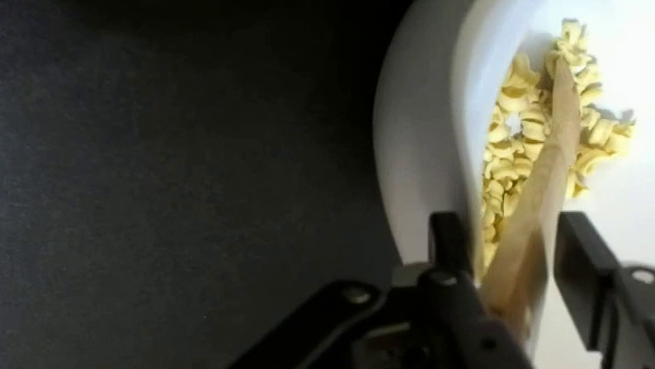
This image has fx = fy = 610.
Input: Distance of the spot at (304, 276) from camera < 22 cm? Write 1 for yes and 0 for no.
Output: 0
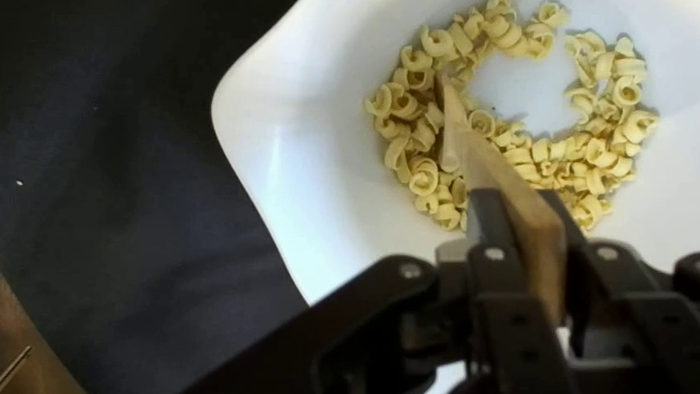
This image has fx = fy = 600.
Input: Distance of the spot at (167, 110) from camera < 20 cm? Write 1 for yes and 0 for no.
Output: 0
